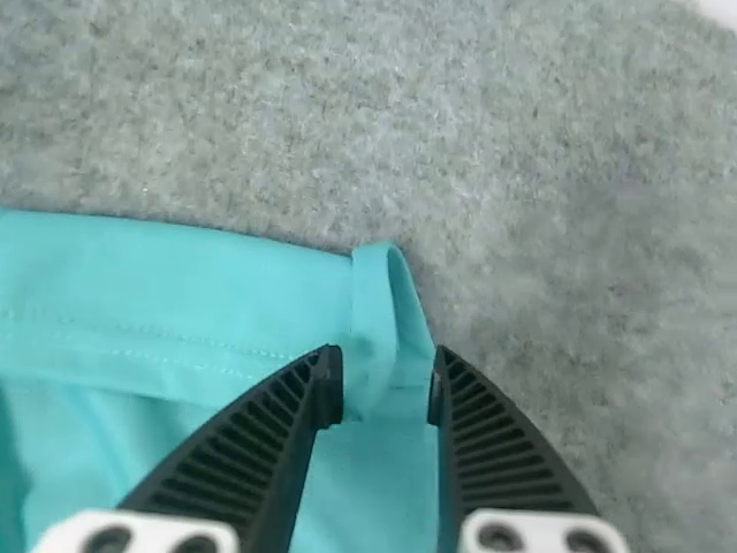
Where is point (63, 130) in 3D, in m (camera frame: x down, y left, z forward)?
(-0.044, 0.093, 0.164)

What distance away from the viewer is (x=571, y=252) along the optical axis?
0.541 feet

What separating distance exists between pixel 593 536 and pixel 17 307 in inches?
5.70

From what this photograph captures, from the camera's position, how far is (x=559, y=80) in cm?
17.7

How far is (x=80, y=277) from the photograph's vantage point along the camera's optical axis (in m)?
0.144

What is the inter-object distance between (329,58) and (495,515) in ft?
0.482

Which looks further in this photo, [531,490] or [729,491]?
[729,491]

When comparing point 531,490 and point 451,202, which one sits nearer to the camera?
point 531,490

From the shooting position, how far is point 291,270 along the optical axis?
0.479 ft

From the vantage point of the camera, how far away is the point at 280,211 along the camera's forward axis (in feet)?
0.533

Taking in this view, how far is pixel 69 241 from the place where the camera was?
0.145 metres

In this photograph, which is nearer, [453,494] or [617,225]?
[453,494]

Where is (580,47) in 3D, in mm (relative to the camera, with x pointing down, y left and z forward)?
(-76, -74, 179)

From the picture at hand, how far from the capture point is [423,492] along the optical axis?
0.138 meters

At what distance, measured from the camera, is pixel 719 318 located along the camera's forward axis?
164 mm

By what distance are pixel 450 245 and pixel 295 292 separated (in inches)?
2.02

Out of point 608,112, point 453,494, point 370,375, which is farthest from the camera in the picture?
point 608,112

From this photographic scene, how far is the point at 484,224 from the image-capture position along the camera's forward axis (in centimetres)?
16.5

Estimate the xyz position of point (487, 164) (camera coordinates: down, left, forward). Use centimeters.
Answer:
(-3.5, -4.0, 16.9)

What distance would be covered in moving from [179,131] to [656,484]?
17.8cm

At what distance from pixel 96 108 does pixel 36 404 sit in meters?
0.091

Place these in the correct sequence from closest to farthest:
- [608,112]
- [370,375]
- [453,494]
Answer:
[453,494]
[370,375]
[608,112]

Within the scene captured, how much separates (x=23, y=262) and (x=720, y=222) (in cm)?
21.1
